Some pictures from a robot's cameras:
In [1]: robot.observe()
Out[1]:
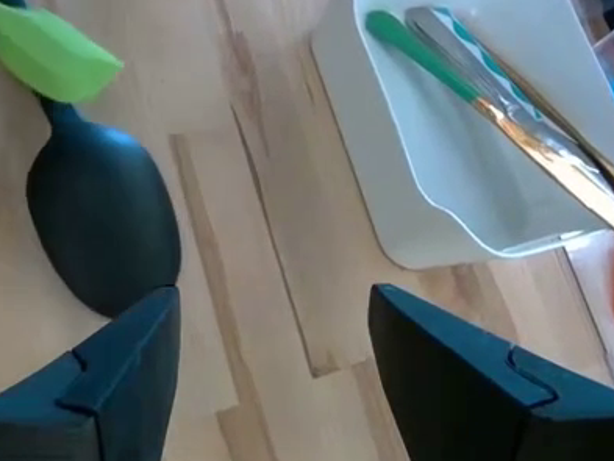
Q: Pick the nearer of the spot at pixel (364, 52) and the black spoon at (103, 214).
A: The black spoon at (103, 214).
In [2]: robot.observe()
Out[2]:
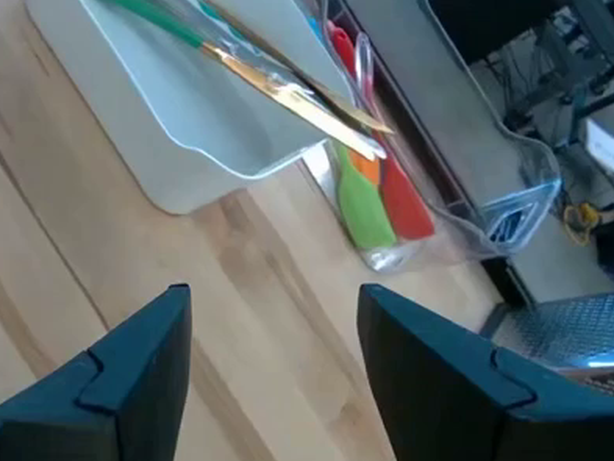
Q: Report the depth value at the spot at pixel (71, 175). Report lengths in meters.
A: 0.282 metres.
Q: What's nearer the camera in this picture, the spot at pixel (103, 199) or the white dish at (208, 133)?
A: The spot at pixel (103, 199).
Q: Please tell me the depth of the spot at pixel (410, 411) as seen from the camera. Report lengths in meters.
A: 0.088 metres.
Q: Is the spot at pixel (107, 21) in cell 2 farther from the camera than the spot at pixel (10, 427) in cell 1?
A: Yep.
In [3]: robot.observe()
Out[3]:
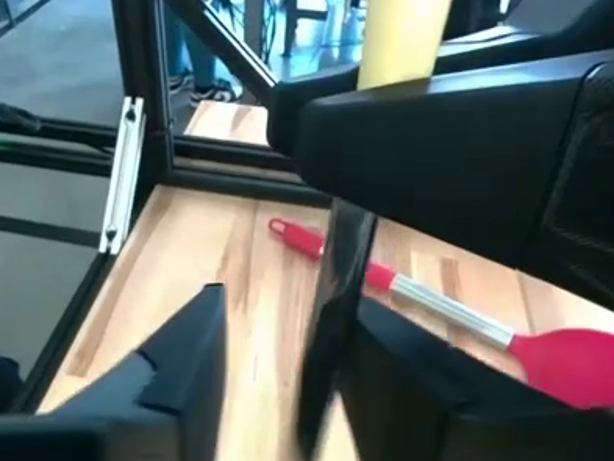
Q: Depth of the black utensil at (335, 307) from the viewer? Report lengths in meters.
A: 0.097 metres.
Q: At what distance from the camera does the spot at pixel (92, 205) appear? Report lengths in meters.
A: 0.518 metres.
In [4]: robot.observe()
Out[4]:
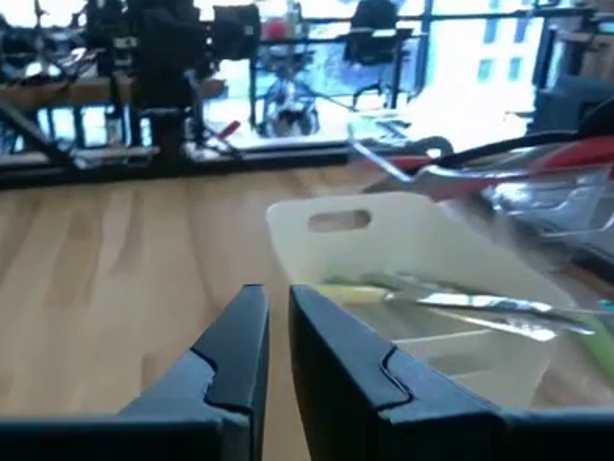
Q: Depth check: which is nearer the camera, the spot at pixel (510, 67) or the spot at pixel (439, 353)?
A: The spot at pixel (439, 353).
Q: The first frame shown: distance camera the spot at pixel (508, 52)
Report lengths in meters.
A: 0.364 metres.
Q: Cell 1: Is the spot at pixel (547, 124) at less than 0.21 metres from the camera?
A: Nope.
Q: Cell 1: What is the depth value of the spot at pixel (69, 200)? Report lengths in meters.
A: 0.232 metres.
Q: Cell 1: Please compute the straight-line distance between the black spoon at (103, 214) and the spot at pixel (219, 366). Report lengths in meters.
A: 0.100 metres.
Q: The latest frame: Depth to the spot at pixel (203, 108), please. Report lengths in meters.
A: 0.734 metres.
